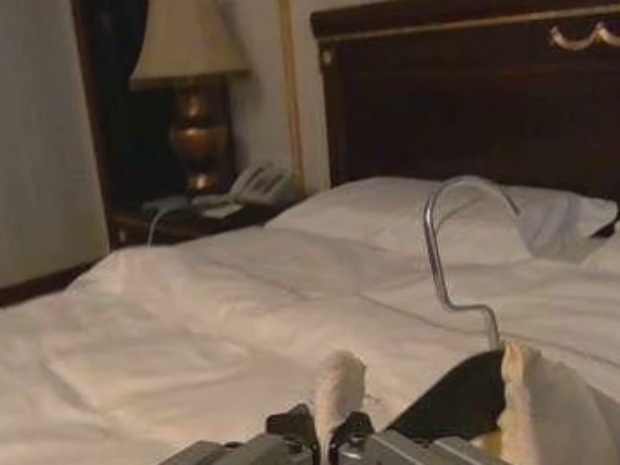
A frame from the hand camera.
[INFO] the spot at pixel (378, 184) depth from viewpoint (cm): 214.5
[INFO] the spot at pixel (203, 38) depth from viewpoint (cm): 245.2
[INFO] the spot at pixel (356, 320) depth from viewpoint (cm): 112.6
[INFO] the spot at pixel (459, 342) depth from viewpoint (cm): 103.5
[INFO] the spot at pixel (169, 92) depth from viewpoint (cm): 350.6
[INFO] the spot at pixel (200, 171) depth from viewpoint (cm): 265.2
